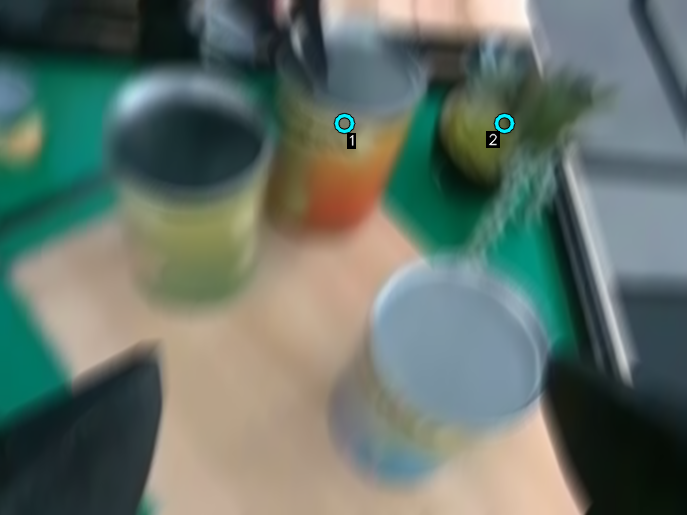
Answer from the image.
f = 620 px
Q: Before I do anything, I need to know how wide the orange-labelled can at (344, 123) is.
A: The breadth of the orange-labelled can at (344, 123) is about 6.3 centimeters.
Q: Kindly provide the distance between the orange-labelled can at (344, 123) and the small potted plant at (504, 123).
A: The small potted plant at (504, 123) lies at a distance from the orange-labelled can at (344, 123) of about 29.3 centimeters.
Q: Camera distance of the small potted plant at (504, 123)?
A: Relative to the camera, the small potted plant at (504, 123) sits at a depth of 51.5 centimeters.
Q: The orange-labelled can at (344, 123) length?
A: The actual length of the orange-labelled can at (344, 123) is close to 11.2 centimeters.
